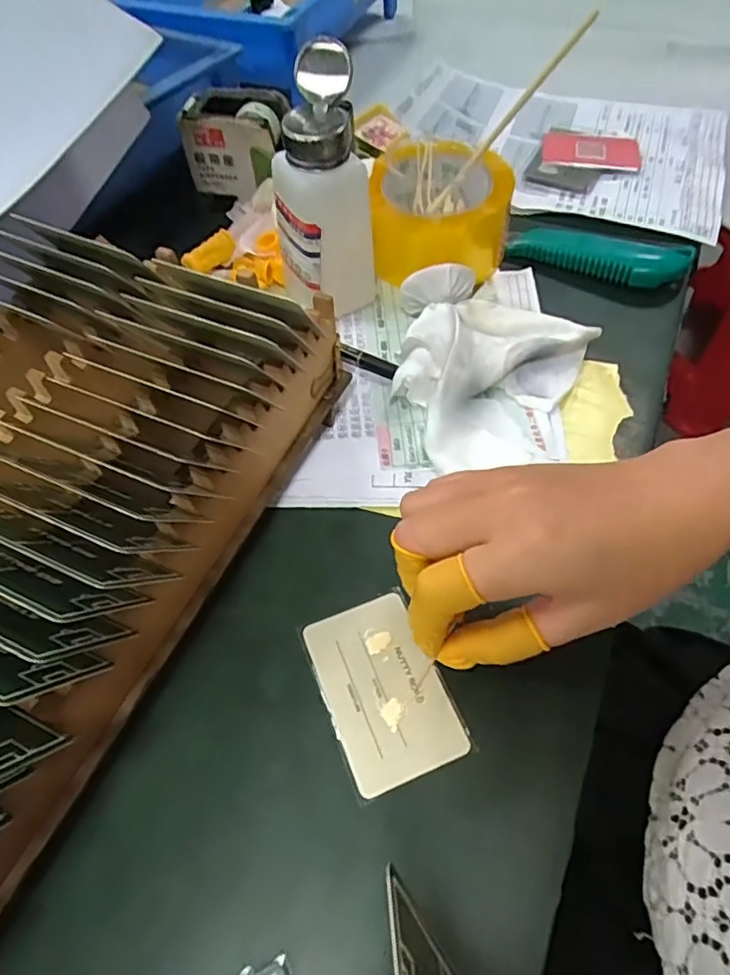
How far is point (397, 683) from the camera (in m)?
0.28
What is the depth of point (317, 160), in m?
0.35
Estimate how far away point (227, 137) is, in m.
0.45
